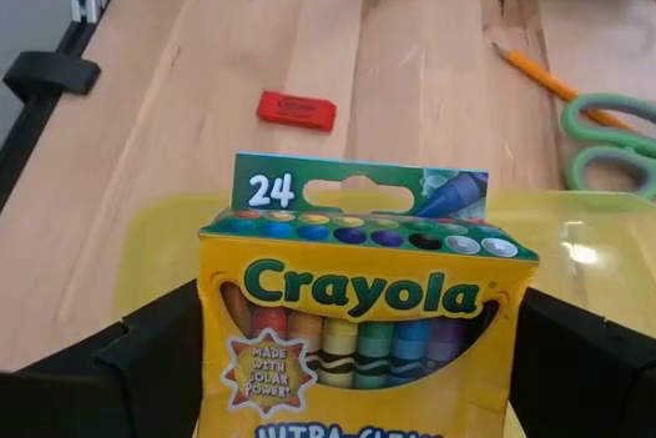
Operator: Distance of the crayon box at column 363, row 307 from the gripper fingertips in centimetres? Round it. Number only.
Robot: 2
